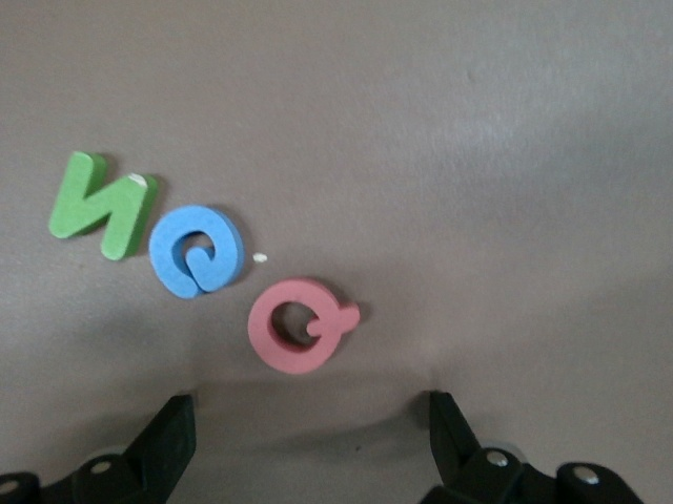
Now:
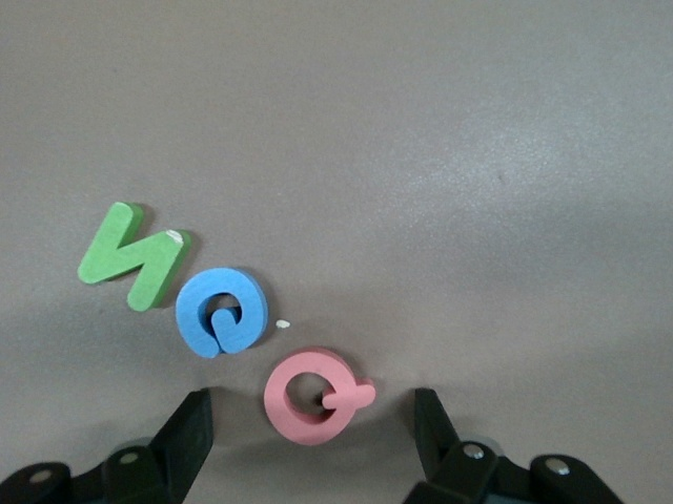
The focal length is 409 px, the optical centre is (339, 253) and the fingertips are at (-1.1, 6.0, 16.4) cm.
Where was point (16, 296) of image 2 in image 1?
out of view
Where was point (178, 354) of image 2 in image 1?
[160, 300]
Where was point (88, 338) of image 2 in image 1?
[73, 295]
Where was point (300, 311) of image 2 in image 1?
[276, 242]
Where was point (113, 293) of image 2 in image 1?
[88, 246]
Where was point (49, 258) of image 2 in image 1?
[19, 217]
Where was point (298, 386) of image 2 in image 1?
[283, 319]
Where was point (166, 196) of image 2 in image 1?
[127, 142]
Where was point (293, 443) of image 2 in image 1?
[284, 375]
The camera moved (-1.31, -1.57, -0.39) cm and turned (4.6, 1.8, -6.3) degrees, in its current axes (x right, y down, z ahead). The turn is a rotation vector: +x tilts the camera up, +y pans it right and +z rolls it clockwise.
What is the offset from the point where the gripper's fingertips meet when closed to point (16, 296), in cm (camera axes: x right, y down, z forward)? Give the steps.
Match in image 1: out of view, so can't triangulate
Depth by eye ~ 15.1 cm
Right of the camera ~ -12.1 cm
Down from the camera ~ 1.6 cm
Offset = (right, down, depth) - fingertips = (-12.1, 1.6, 15.1) - (-1.1, 6.0, 16.4) = (-11.0, -4.4, -1.3) cm
Would closing now pinch that exact spot? no
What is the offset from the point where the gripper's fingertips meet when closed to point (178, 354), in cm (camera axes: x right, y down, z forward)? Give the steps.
Match in image 1: (160, 300)
Lens distortion: small
Without the rotation = (160, 300) rotated by (-4.6, -1.8, 6.3) degrees = (136, 313)
Disparity in x = 136 - 178 = -42 px
Pixels from centre = 136 - 339 = -203 px
Depth = (focal length * move right - pixels from centre * move ahead) / disparity = (409 * (-1.31) - (-203) * (-0.39)) / (-42) = (-535.79 - 79.17) / (-42) = -614.96 / (-42) = 14.6 cm
Right of the camera = (x - centre x) * depth / focal length = (178 - 339) * 14.6 / 409 = -5.7 cm
Down from the camera = (y - centre y) * depth / focal length = (354 - 253) * 14.6 / 409 = 3.6 cm
Offset = (right, down, depth) - fingertips = (-5.7, 3.6, 14.6) - (-1.1, 6.0, 16.4) = (-4.6, -2.4, -1.8) cm
Would closing now pinch that exact spot? no
